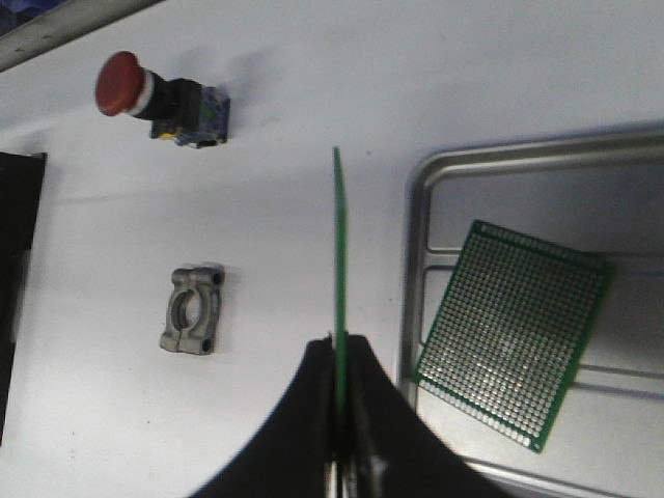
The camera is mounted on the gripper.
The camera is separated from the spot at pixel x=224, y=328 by 12.4 inches.
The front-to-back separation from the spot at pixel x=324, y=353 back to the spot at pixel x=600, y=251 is 3.8 inches.
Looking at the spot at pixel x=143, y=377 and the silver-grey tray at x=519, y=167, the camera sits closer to the silver-grey tray at x=519, y=167.
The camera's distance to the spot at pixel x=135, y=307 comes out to 14.6 inches.
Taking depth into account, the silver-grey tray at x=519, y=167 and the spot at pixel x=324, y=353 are 6.1 inches apart.
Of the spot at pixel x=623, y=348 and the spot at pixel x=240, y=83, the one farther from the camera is the spot at pixel x=240, y=83.
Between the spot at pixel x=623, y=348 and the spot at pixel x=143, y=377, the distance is 11.5 inches.
